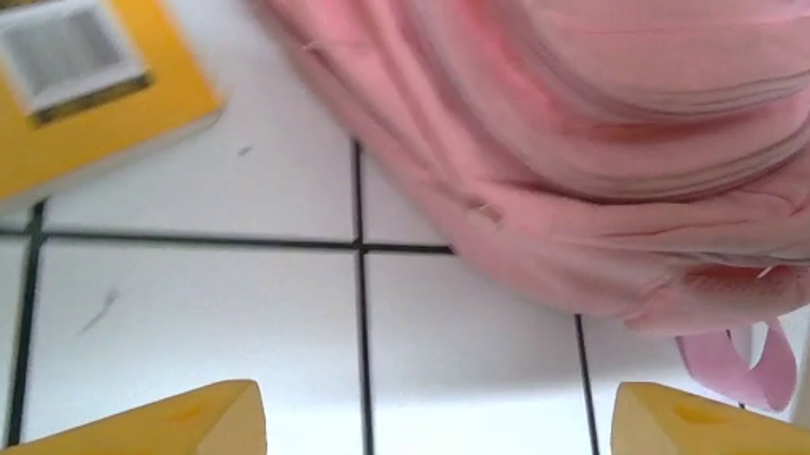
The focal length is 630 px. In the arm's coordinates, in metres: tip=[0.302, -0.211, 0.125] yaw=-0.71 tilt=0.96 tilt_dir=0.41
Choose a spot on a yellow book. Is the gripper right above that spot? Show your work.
Yellow book: at (34, 3)
Going straight down, the gripper lands at: (229, 414)
Offset right in the picture ≈ -0.072 m
Offset up in the picture ≈ 0.108 m
Picture right, in the arm's axes = (cos(yaw), sin(yaw)) = (cos(-0.71), sin(-0.71)) = (0.758, -0.652)
Picture up, in the arm's axes = (-sin(yaw), cos(yaw)) = (0.652, 0.758)
Move = offset right * picture right + offset up * picture up = -0.072 * (0.758, -0.652) + 0.108 * (0.652, 0.758) = (0.016, 0.129) m
Goal = tip + move = (0.302, -0.211) + (0.016, 0.129) = (0.318, -0.082) m
Distance to move = sqrt(0.016^2 + 0.129^2) = 0.130 m
Lined up (within 0.02 m)? 0.130 >= 0.02, so no
